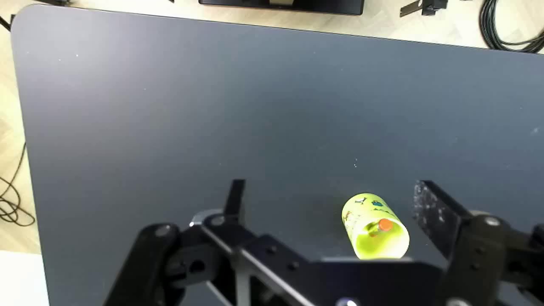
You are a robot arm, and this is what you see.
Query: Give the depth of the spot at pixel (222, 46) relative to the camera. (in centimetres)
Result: I'd say 49.7 cm.
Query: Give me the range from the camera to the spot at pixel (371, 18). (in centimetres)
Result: The spot at pixel (371, 18) sits about 125.6 cm away.
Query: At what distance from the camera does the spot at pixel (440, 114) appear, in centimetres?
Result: Maybe 52.8 cm.
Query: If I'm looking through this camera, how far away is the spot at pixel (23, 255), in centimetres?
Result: I'd say 167.6 cm.
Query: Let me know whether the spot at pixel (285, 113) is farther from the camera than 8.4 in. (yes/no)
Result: Yes
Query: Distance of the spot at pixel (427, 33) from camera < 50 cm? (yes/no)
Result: No
